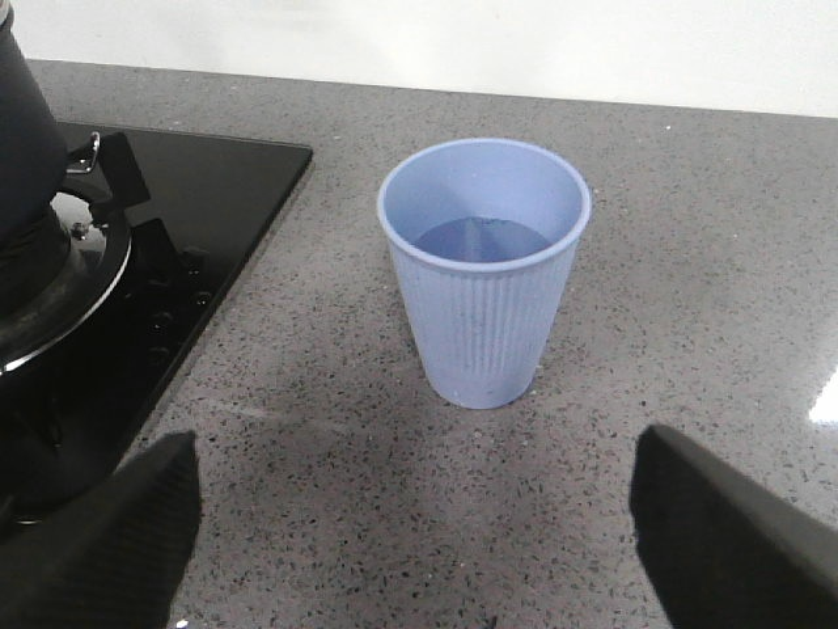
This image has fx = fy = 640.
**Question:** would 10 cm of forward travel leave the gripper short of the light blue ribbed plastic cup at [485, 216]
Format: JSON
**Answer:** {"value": true}

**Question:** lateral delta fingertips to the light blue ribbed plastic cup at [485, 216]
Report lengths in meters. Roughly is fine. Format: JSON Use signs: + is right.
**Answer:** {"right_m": 0.03}

